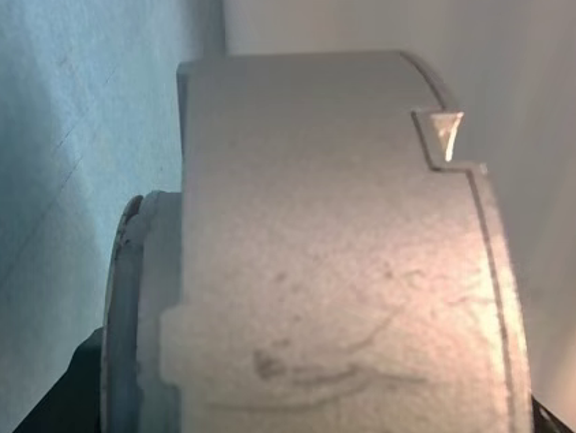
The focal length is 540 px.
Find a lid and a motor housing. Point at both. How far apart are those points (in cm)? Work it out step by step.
Lid: at (130, 402), depth ≈ 6.5 cm
Motor housing: at (333, 364), depth ≈ 5.7 cm
Gap in the image plane ≈ 2.4 cm
Depth gap = 6.5 - 5.7 = 0.8 cm
Straight-line distance = √(gap in the image plane² + depth gap²) = √(2.4² + 0.8²) = 2.5 cm
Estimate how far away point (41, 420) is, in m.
0.073
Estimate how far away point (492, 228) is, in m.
0.061
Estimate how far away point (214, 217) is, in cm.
6.1
